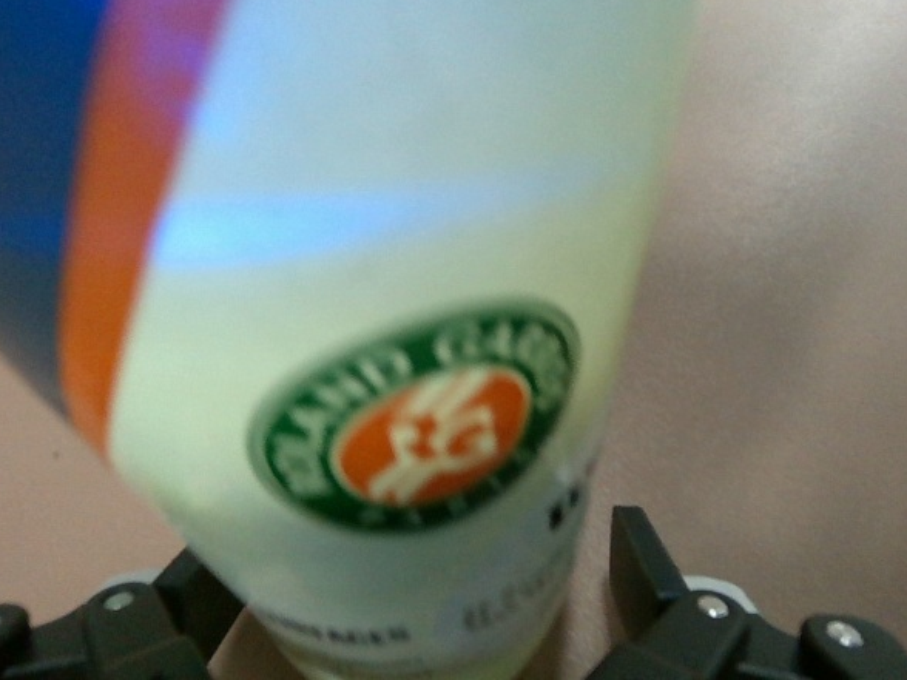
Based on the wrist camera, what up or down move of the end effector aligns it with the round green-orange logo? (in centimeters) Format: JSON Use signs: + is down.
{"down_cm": -5.6}
